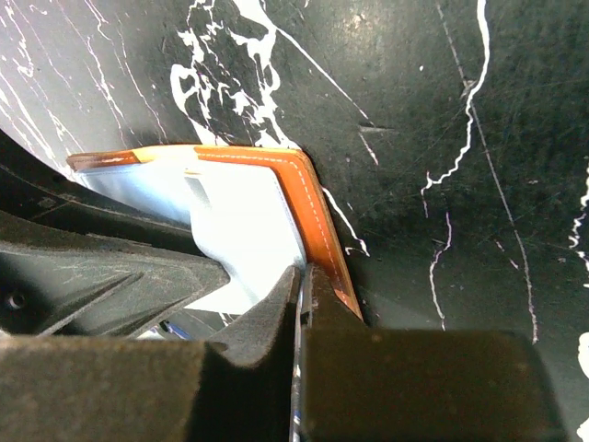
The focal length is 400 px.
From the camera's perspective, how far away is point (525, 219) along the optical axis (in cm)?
8.6

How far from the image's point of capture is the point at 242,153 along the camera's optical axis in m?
0.14

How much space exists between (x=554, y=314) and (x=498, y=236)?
2.7 centimetres

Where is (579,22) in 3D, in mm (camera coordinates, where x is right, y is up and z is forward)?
(45, 31, 59)

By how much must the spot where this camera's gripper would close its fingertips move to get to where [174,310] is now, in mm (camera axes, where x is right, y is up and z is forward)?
(-56, -20, 30)

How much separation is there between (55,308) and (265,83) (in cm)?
12.6

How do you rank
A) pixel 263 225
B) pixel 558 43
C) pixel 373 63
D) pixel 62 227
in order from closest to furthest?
1. pixel 558 43
2. pixel 373 63
3. pixel 263 225
4. pixel 62 227

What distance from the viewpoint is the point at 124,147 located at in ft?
0.68

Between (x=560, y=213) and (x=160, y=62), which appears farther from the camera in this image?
(x=160, y=62)

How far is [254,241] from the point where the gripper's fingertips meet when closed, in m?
0.02

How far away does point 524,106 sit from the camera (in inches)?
2.84

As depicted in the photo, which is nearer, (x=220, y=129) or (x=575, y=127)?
(x=575, y=127)

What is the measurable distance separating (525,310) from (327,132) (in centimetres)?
7.2

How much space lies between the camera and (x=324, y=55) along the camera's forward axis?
0.311 feet

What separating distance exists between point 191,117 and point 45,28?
8.8 centimetres

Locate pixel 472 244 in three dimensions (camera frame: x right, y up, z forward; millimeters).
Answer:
(46, -6, 100)

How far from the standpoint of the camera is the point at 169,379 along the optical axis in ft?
0.10

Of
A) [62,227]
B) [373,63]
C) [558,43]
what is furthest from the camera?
[62,227]

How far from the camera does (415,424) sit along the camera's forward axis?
2.8cm

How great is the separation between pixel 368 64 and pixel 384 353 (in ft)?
0.24

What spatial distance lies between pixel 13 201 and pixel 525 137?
0.621ft

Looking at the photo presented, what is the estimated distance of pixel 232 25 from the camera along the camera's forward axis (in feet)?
0.35

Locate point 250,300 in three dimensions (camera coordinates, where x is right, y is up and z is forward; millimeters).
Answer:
(-21, -38, 194)

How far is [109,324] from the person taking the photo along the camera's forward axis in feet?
0.58

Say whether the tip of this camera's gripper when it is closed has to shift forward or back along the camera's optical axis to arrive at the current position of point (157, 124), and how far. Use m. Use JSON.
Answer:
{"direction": "forward", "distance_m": 0.020}

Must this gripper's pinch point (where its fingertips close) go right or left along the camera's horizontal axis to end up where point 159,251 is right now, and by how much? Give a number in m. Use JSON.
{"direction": "left", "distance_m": 0.058}

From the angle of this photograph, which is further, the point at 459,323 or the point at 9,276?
the point at 9,276
